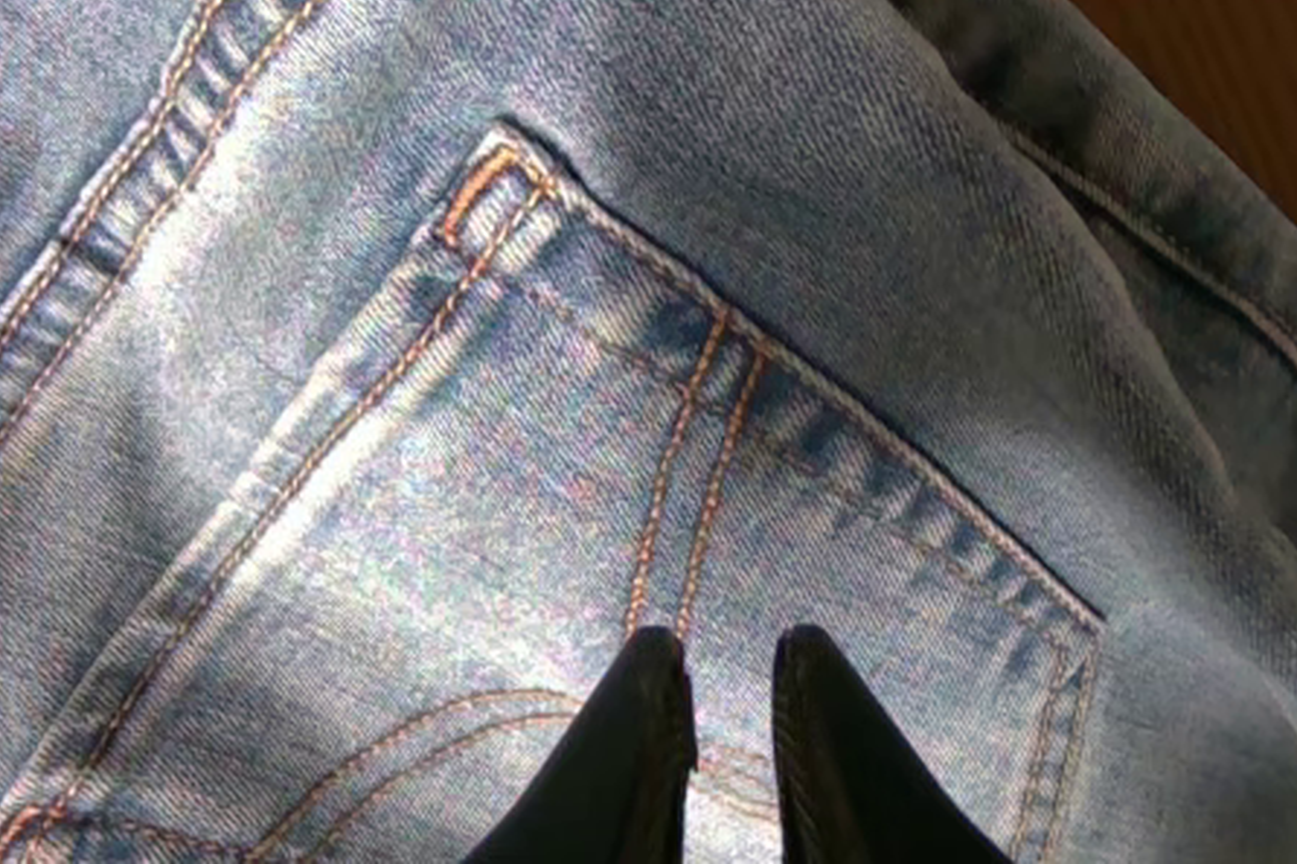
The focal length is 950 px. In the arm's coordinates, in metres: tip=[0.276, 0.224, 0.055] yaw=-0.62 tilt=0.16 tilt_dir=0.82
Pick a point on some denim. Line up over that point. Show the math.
Denim: pixel (513, 248)
Where the gripper would land: (721, 543)
Offset right in the image ≈ -0.023 m
Offset up in the image ≈ 0.039 m
Image right, in the arm's axes = (cos(yaw), sin(yaw)) = (cos(-0.62), sin(-0.62)) = (0.814, -0.581)
Image up, in the arm's axes = (-sin(yaw), cos(yaw)) = (0.581, 0.814)
Move = offset right × image right + offset up × image up = -0.023 × (0.814, -0.581) + 0.039 × (0.581, 0.814) = (0.004, 0.045) m
Target = tip + move = (0.276, 0.224) + (0.004, 0.045) = (0.280, 0.269) m
Distance to move = √(0.004² + 0.045²) = 0.045 m
Lined up already (within 0.02 m)? 0.045 ≥ 0.02, so no
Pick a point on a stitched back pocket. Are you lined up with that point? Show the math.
Stitched back pocket: pixel (559, 469)
Where the gripper would land: (721, 543)
Offset right in the image ≈ -0.020 m
Offset up in the image ≈ 0.011 m
Image right, in the arm's axes = (cos(yaw), sin(yaw)) = (cos(-0.62), sin(-0.62)) = (0.814, -0.581)
Image up, in the arm's axes = (-sin(yaw), cos(yaw)) = (0.581, 0.814)
Move = offset right × image right + offset up × image up = -0.020 × (0.814, -0.581) + 0.011 × (0.581, 0.814) = (-0.010, 0.021) m
Target = tip + move = (0.276, 0.224) + (-0.010, 0.021) = (0.266, 0.245) m
Distance to move = √((-0.010)² + 0.021²) = 0.023 m
Lined up (within 0.02 m)? 0.023 ≥ 0.02, so no
